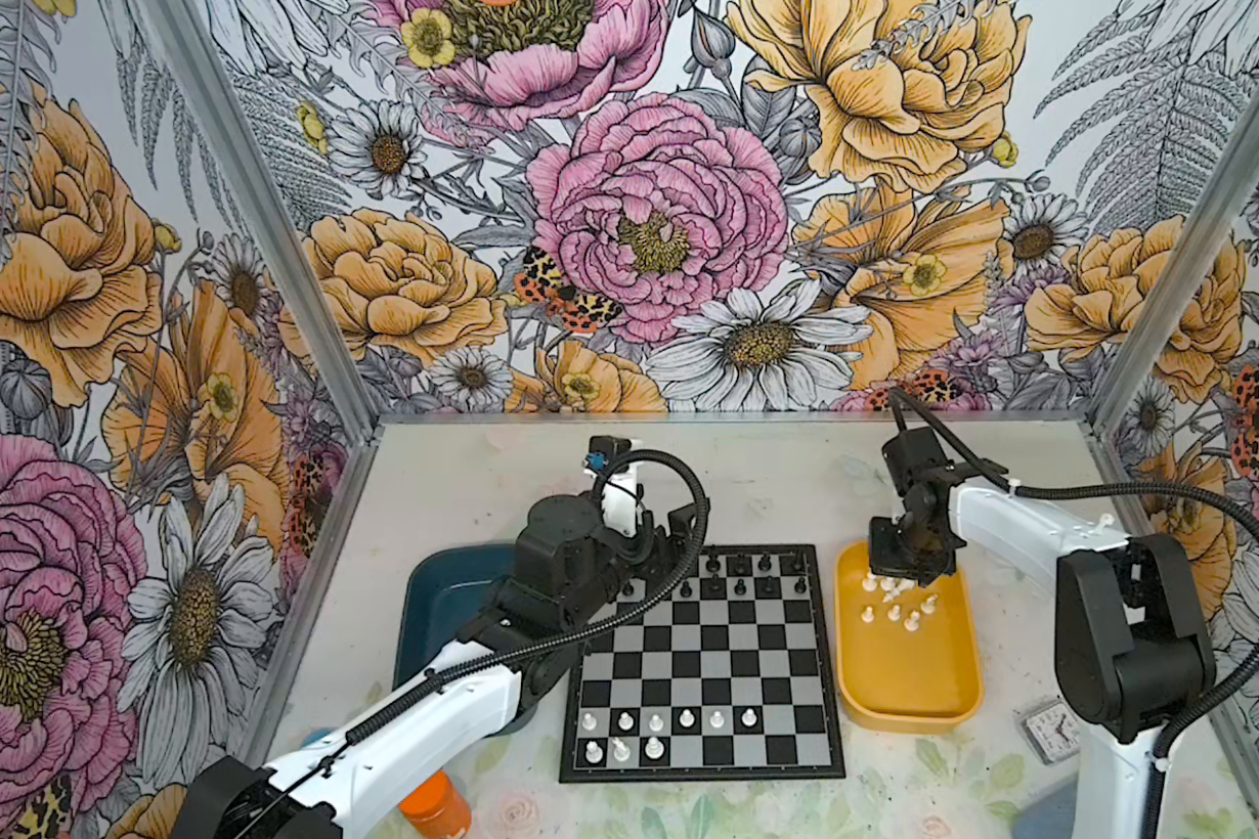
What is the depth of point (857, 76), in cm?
88.7
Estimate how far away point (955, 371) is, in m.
1.219
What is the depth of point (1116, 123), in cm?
92.5
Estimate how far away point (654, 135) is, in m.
0.933
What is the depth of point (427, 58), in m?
0.864
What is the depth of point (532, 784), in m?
0.874
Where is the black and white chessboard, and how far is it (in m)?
(730, 678), 0.934 m
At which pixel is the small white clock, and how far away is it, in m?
(1048, 730), 0.889 m
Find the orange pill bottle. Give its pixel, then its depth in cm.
(436, 805), 75.8 cm
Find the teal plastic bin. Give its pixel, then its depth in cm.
(442, 587), 96.1 cm
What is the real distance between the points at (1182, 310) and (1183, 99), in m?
0.291
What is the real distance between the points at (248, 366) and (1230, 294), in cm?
124.1
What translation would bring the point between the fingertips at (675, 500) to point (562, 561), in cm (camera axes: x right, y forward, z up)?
-8.2, -20.0, -4.5
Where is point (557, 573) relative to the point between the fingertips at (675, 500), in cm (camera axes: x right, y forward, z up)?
-8.6, -20.2, -5.5
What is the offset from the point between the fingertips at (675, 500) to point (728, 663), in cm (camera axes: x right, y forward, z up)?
6.0, 12.8, -20.0
